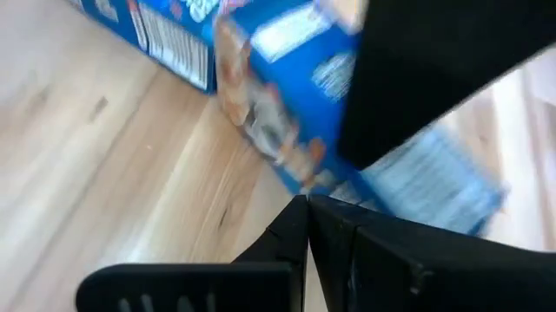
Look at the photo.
Query: hey which is further back, the spot at pixel (294, 148) or the spot at pixel (319, 222)
Answer in a sentence.
Result: It would be the spot at pixel (294, 148).
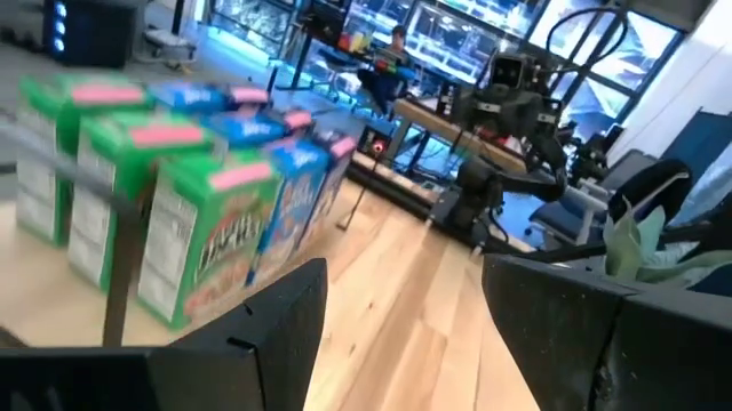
Query: hey which is further back, the spot at pixel (47, 204) or the spot at pixel (684, 142)
Answer in a sentence.
Result: It would be the spot at pixel (684, 142).
